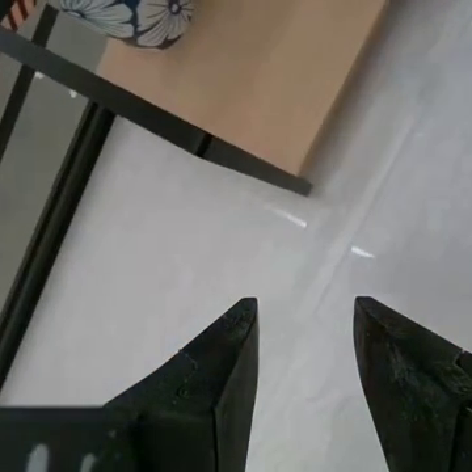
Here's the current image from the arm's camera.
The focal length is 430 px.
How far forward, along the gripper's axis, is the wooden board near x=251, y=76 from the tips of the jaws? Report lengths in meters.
0.229
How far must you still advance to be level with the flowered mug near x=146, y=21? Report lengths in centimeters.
21.8
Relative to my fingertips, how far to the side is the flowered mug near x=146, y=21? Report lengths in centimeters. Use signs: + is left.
+9.6
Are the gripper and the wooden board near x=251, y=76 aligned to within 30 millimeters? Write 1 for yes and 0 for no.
0
